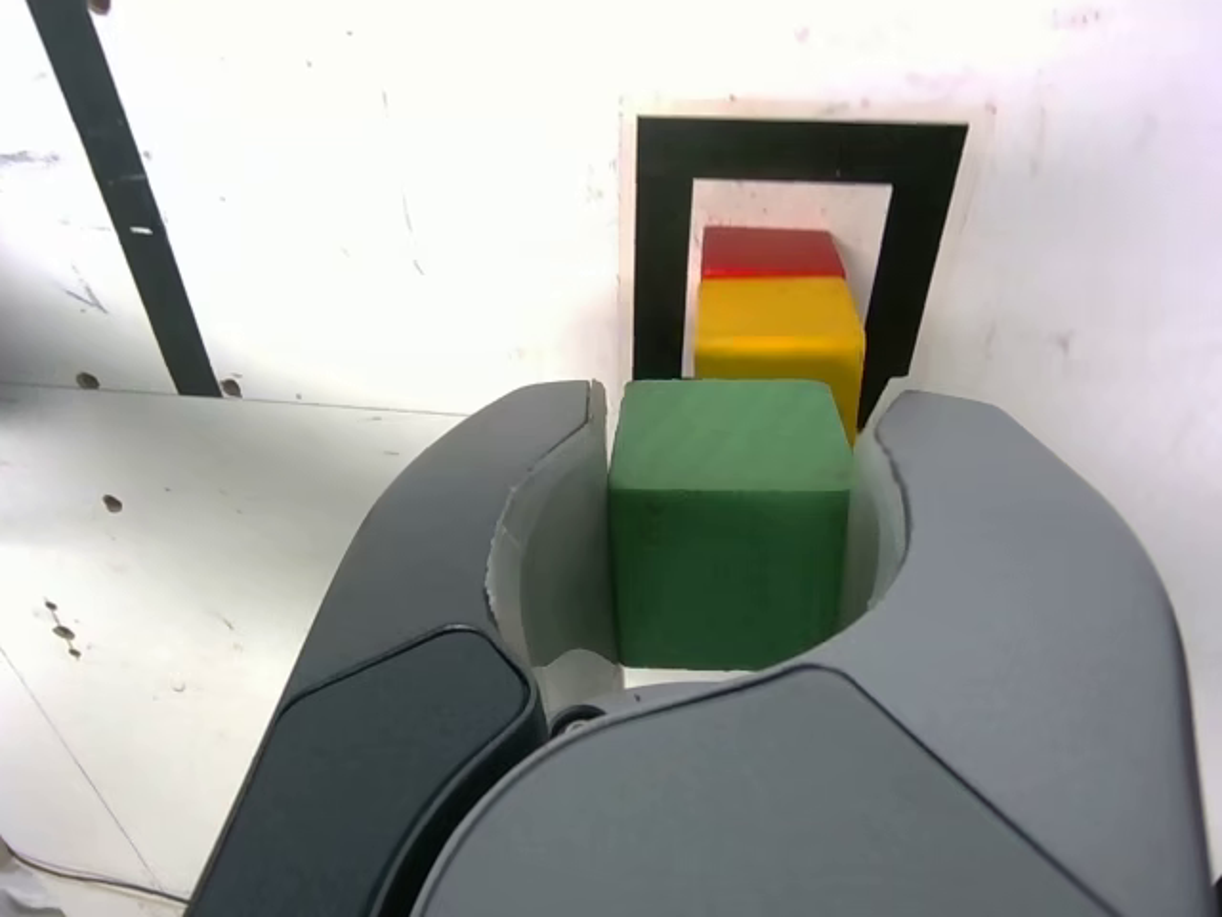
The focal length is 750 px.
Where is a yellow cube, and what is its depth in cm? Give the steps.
Pixel: (760, 325)
Endpoints: (696, 347), (862, 361)
Size in the image = √((862 - 696)² + (361 - 347)²) = 167 px
Actual size ≈ 3.8 cm
Depth = focal length × actual size / size in the image = 750 × 3.8 / 167 = 17.1 cm
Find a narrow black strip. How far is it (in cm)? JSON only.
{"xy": [69, 39], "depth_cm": 23.4}
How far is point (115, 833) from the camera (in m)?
0.537
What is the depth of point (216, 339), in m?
0.290
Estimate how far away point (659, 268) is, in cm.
25.1
